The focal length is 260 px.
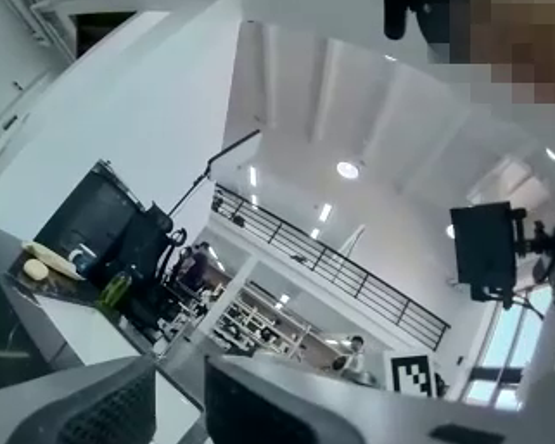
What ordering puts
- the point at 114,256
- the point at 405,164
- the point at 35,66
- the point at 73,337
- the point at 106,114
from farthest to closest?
the point at 405,164 → the point at 35,66 → the point at 114,256 → the point at 106,114 → the point at 73,337

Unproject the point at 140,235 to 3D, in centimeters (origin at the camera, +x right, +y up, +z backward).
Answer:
(-101.5, -10.5, -178.7)

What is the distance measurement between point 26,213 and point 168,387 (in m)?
1.020

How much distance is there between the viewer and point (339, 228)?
727.2cm

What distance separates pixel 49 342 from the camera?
0.300m

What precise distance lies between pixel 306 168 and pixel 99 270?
6477 millimetres

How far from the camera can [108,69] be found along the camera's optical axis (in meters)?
1.020

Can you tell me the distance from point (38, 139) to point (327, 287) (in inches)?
241.34

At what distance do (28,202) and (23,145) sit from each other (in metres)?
0.837

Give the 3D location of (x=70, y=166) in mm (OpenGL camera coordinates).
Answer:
(-934, 276, -940)

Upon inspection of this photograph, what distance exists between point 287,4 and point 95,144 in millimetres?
1420

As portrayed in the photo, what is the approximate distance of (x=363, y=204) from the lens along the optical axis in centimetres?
724.1

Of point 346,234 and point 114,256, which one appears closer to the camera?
point 114,256

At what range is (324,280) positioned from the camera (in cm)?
626.3

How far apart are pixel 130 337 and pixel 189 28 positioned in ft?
4.997

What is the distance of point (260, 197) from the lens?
7.500 meters

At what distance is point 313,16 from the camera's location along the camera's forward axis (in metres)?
1.421

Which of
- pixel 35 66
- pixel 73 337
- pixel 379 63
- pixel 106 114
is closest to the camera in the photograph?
pixel 73 337

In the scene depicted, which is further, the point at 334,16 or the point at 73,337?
the point at 334,16

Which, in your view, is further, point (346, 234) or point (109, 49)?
point (346, 234)

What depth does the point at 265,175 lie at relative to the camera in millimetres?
7518

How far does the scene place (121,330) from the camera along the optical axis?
64.2 cm

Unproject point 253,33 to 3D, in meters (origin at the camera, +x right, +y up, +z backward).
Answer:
(-0.273, 4.284, -5.370)
